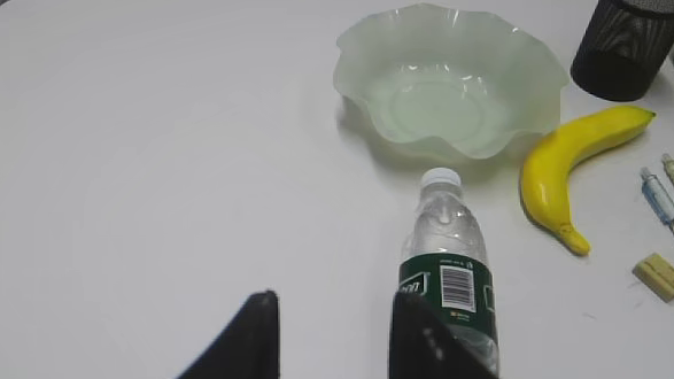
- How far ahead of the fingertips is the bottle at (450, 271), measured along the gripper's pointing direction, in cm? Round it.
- 21 centimeters
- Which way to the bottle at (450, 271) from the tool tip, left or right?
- right
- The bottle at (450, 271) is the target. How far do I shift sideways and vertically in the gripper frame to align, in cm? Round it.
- right: 8 centimeters, then down: 10 centimeters
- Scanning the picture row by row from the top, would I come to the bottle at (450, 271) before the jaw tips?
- yes
